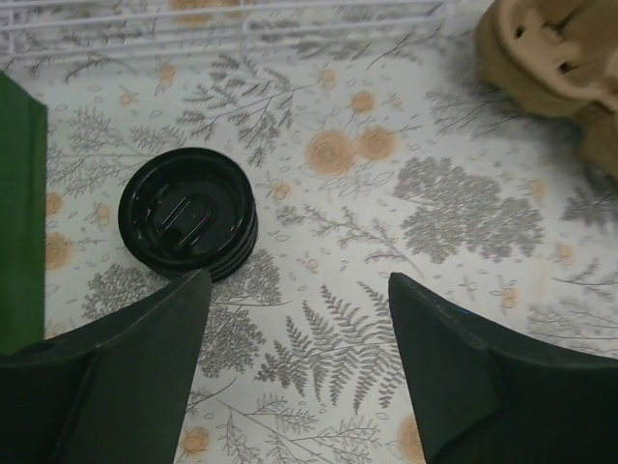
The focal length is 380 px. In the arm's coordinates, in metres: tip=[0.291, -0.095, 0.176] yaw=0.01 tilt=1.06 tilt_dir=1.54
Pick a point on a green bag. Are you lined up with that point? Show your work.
Green bag: pixel (22, 113)
Going straight down, the gripper lands at: (285, 294)
Offset right in the image ≈ -0.203 m
Offset up in the image ≈ 0.132 m
Image right, in the arm's axes = (cos(yaw), sin(yaw)) = (cos(0.01), sin(0.01)) = (1.000, 0.010)
Image up, in the arm's axes = (-sin(yaw), cos(yaw)) = (-0.010, 1.000)
Move = offset right × image right + offset up × image up = -0.203 × (1.000, 0.010) + 0.132 × (-0.010, 1.000) = (-0.204, 0.130) m
New position = tip + move = (0.291, -0.095) + (-0.204, 0.130) = (0.087, 0.035) m
Distance to move = √((-0.204)² + 0.130²) = 0.242 m
Lined up (within 0.02 m)? 0.242 ≥ 0.02, so no
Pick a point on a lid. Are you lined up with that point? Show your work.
Lid: pixel (187, 217)
Going straight down, the gripper lands at: (285, 294)
Offset right in the image ≈ -0.070 m
Offset up in the image ≈ 0.052 m
Image right, in the arm's axes = (cos(yaw), sin(yaw)) = (cos(0.01), sin(0.01)) = (1.000, 0.010)
Image up, in the arm's axes = (-sin(yaw), cos(yaw)) = (-0.010, 1.000)
Move = offset right × image right + offset up × image up = -0.070 × (1.000, 0.010) + 0.052 × (-0.010, 1.000) = (-0.071, 0.051) m
New position = tip + move = (0.291, -0.095) + (-0.071, 0.051) = (0.220, -0.044) m
Distance to move = √((-0.071)² + 0.051²) = 0.087 m
Lined up (within 0.02 m)? 0.087 ≥ 0.02, so no
